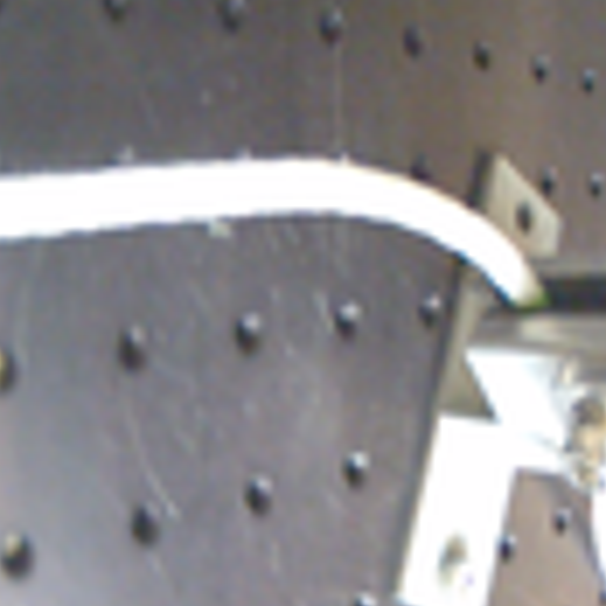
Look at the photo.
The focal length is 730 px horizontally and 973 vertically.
Which has the larger distance to the camera, the spot at <539, 498> or the spot at <198, 532>?

spot at <539, 498>

Guess how far the spot at <344, 442> is from the lens. [m]

0.150

Hey, which is nearer the camera, the spot at <247, 372> or the spot at <456, 351>?

spot at <247, 372>

Work out how far the spot at <212, 114> is from the camera's viewpoint. [m]

0.136

distance camera the spot at <135, 372>
[m]

0.126

